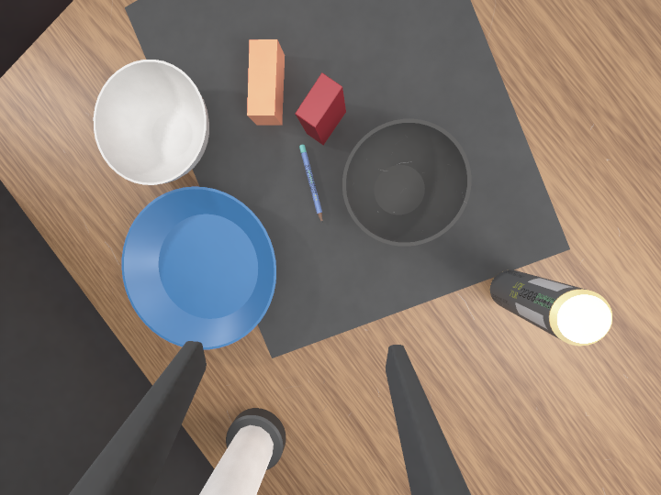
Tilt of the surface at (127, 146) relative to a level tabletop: 47°
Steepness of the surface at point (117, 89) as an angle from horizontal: 69°
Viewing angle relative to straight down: 7°
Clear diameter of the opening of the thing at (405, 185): 141 millimeters
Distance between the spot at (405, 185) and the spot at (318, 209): 126 millimeters
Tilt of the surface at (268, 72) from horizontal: 0°
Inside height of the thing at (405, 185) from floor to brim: 57 millimeters
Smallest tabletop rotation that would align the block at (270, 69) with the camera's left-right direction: 87°
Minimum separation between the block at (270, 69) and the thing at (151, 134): 52 millimeters
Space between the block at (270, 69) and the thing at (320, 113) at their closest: 39 millimeters
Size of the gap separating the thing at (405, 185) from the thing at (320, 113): 50 millimeters
